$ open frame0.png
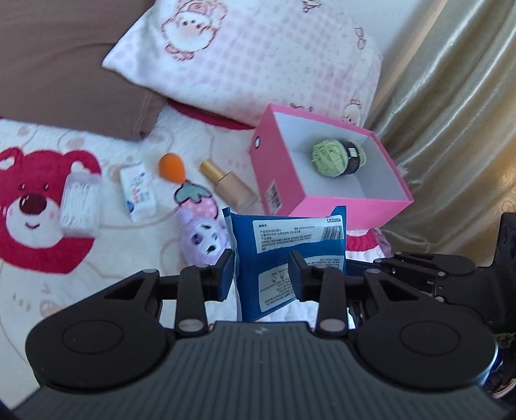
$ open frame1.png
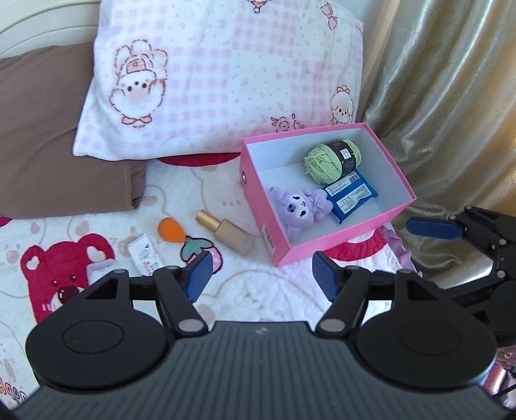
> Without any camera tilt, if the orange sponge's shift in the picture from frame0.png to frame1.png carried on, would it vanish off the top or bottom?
Bottom.
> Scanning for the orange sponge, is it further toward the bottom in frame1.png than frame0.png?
Yes.
